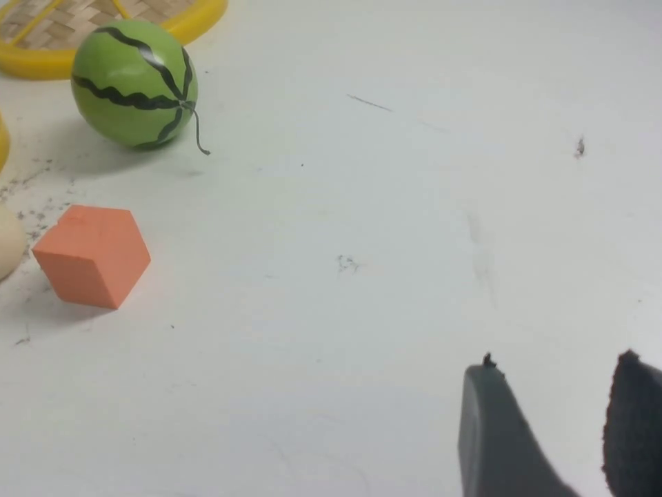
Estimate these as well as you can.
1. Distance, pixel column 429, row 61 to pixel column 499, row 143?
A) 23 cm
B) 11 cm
B
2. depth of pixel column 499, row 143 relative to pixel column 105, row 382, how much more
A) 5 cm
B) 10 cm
B
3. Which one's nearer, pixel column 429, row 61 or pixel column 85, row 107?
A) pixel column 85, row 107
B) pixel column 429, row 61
A
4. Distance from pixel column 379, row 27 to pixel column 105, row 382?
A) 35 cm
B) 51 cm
A
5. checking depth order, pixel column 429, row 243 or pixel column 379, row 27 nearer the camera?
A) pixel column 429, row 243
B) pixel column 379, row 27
A
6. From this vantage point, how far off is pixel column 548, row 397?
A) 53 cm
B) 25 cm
B
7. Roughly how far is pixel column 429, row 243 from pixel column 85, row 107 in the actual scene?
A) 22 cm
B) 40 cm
A
